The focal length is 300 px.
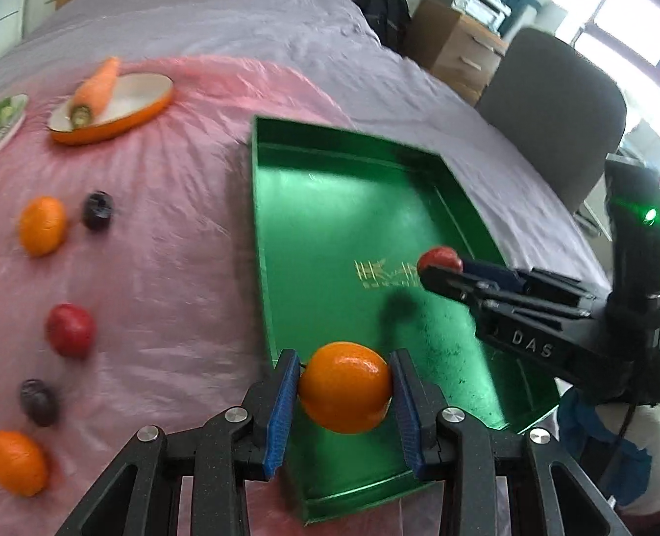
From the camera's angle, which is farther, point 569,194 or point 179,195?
point 569,194

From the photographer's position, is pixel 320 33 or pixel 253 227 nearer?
pixel 253 227

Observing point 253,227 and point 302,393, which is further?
point 253,227

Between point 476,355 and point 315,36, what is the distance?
86.5 centimetres

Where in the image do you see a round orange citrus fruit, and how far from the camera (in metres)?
(346, 386), 0.101 metres

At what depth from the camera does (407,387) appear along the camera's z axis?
90mm

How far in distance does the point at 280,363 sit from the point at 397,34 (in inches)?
68.53

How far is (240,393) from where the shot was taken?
15.0 centimetres

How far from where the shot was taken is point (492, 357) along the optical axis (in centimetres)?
22.3

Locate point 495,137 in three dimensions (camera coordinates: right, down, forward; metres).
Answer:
(0.365, -0.296, 0.556)

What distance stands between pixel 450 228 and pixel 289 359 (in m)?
0.254

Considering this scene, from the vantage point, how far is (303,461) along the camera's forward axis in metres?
0.140

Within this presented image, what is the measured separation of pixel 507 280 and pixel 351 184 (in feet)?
0.560

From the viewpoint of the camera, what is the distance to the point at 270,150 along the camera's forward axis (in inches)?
10.87

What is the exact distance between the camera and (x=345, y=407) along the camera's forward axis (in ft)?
0.329

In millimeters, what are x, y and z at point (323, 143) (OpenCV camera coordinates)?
(-7, -129, 292)

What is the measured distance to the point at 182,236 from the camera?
189mm

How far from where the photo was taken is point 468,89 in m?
1.437

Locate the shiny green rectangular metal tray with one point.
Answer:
(341, 155)
